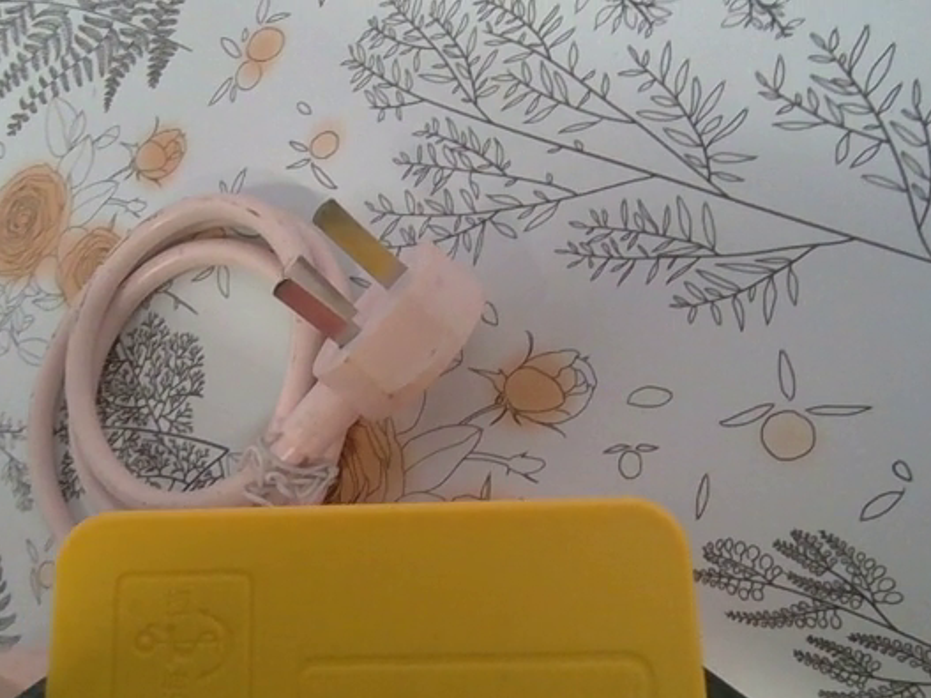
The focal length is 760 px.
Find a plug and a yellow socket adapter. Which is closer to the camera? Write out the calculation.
Plug: at (401, 333), depth ≈ 15.3 cm
Yellow socket adapter: at (348, 672), depth ≈ 7.0 cm
Compare the depths: 7.0 < 15.3
Closer to the camera: yellow socket adapter
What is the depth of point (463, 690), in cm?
6.9
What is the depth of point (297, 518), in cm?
7.2
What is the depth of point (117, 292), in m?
0.217
